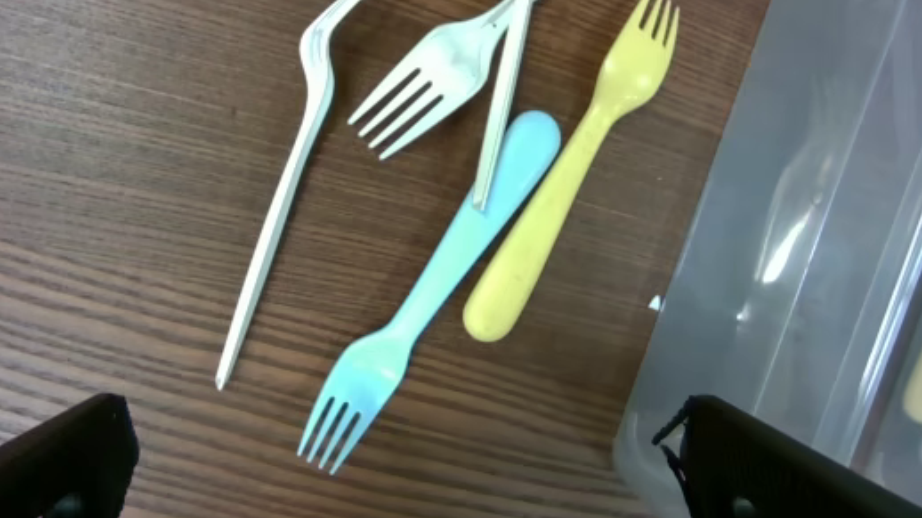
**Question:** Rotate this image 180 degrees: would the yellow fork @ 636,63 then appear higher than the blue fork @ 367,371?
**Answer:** no

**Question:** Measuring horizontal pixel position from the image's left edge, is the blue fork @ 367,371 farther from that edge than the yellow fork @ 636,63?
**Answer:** no

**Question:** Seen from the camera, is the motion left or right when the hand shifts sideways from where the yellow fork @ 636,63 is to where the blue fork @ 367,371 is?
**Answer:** left

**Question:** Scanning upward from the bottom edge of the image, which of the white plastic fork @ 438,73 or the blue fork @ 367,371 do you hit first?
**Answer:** the blue fork

